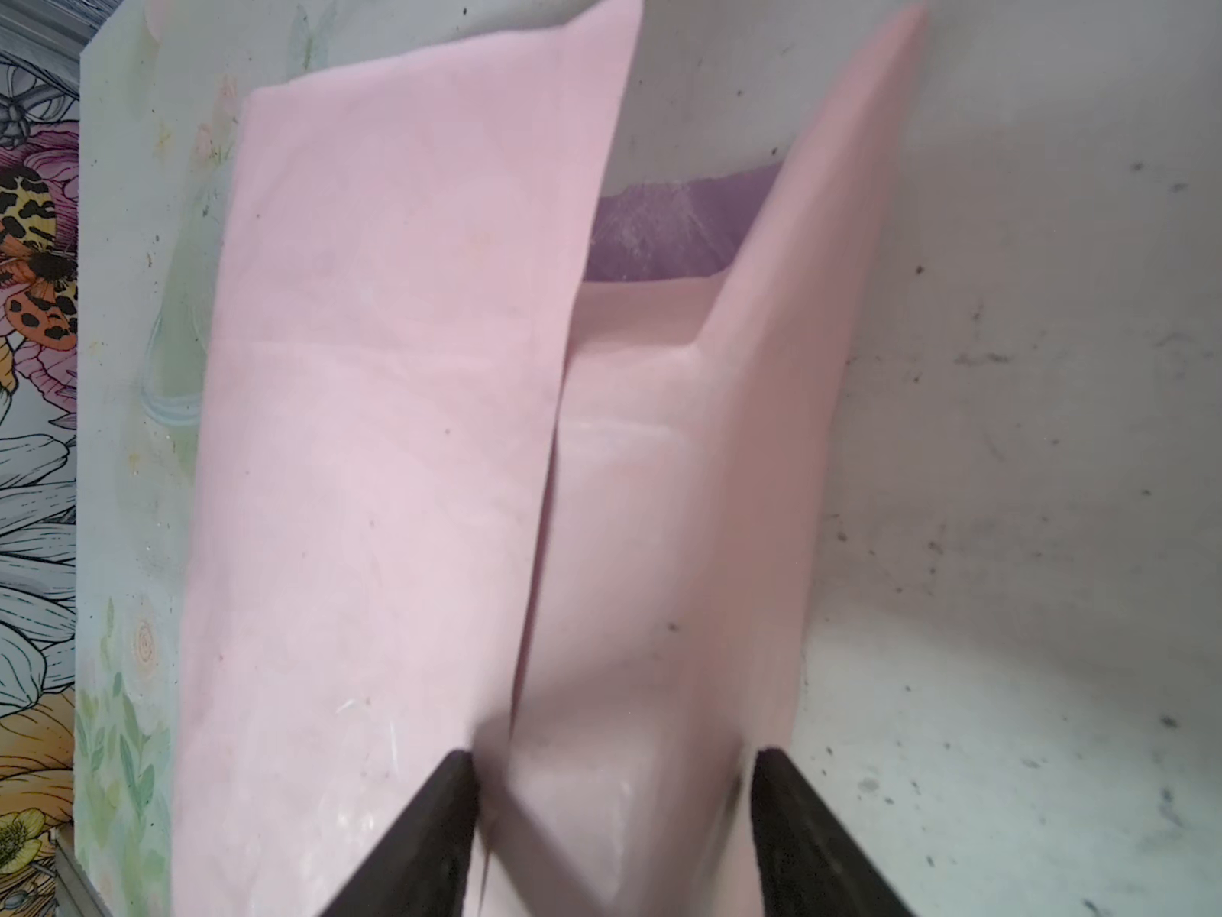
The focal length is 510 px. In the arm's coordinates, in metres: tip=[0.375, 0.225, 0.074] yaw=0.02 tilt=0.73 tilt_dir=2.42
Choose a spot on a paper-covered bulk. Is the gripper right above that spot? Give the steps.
Paper-covered bulk: at (387, 476)
Going straight down, the gripper lands at: (611, 780)
Gap right in the picture ≈ -0.039 m
Gap up in the picture ≈ 0.053 m
Picture right, in the arm's axes = (cos(yaw), sin(yaw)) = (cos(0.02), sin(0.02)) = (1.000, 0.020)
Picture up, in the arm's axes = (-sin(yaw), cos(yaw)) = (-0.020, 1.000)
Move = gap right × picture right + gap up × picture up = -0.039 × (1.000, 0.020) + 0.053 × (-0.020, 1.000) = (-0.040, 0.052) m
Goal = tip + move = (0.375, 0.225) + (-0.040, 0.052) = (0.335, 0.277) m
Length of the move = √((-0.040)² + 0.052²) = 0.066 m
Lined up (within 0.02 m)? 0.066 ≥ 0.02, so no
